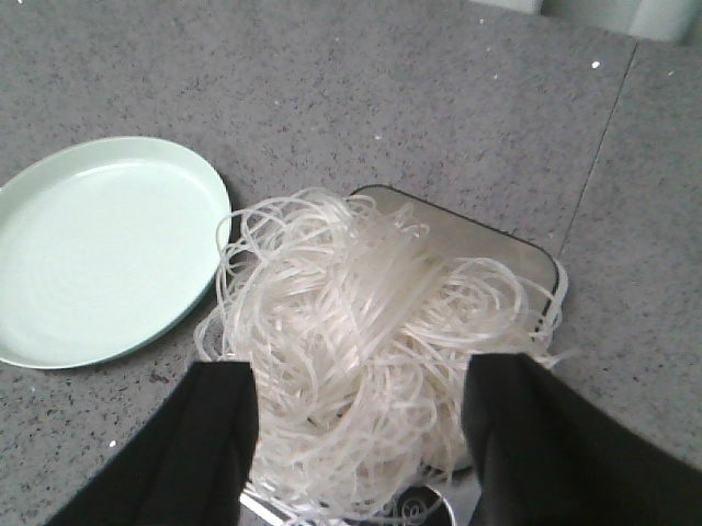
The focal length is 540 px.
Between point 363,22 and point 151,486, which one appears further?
point 363,22

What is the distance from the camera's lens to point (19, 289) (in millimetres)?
360

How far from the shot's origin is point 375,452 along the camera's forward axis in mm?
228

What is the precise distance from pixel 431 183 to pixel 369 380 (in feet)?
0.670

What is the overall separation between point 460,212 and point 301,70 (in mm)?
197

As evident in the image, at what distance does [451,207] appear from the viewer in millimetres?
378

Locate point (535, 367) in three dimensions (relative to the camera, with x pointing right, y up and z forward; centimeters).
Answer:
(3.4, -2.2, 9.9)

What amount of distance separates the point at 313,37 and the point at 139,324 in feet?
0.981

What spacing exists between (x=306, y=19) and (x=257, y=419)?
0.469 meters

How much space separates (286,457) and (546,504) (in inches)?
7.25

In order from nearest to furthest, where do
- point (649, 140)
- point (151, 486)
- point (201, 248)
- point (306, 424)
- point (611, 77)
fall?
1. point (151, 486)
2. point (306, 424)
3. point (201, 248)
4. point (649, 140)
5. point (611, 77)

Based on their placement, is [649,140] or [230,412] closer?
[230,412]

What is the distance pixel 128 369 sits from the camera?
327 millimetres

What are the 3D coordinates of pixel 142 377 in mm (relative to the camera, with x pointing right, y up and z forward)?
(-123, -76, 324)

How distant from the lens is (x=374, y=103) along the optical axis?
0.439 meters

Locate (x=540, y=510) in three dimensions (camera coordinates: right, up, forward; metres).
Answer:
(0.025, -0.033, 0.070)

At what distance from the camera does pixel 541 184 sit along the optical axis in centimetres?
38.5

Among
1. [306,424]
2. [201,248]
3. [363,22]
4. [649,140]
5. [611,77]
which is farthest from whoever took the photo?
[363,22]

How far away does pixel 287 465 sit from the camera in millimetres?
236

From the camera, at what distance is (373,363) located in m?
0.221

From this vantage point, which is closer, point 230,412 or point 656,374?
point 230,412

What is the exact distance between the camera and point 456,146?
0.408 meters

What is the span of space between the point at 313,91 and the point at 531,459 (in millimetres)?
410
